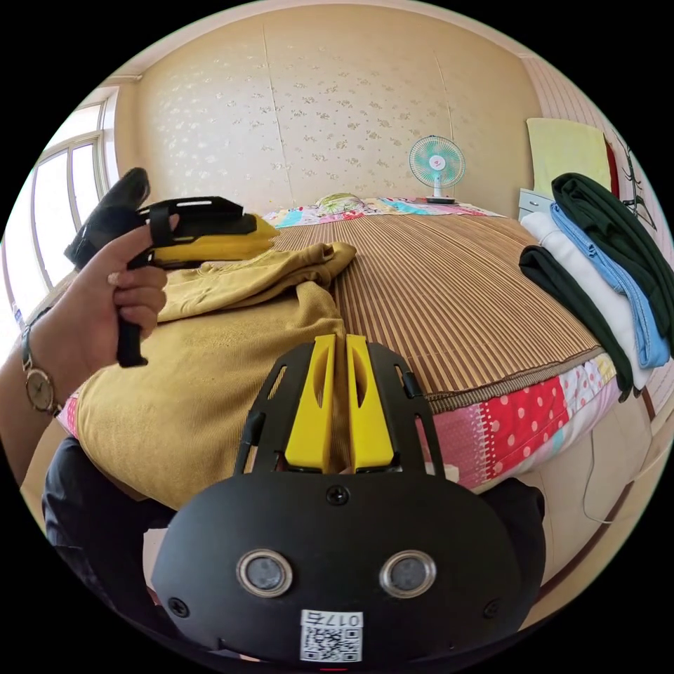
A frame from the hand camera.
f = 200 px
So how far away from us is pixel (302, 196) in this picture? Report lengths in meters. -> 1.303 meters
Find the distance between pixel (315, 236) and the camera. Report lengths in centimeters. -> 62.5 centimeters
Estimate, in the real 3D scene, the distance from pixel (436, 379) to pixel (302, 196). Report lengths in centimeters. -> 170.6 centimeters
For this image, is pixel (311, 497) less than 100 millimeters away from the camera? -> yes
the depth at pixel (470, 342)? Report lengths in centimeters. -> 18.2 centimeters
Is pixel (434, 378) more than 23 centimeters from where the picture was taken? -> no
